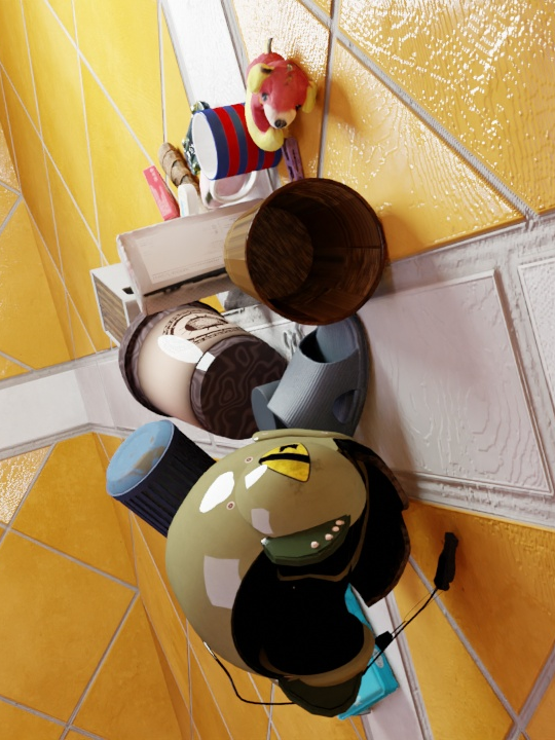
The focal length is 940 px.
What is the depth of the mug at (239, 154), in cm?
104.0
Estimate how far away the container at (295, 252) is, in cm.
92.4
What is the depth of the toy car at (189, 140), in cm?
119.6
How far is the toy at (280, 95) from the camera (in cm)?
93.4
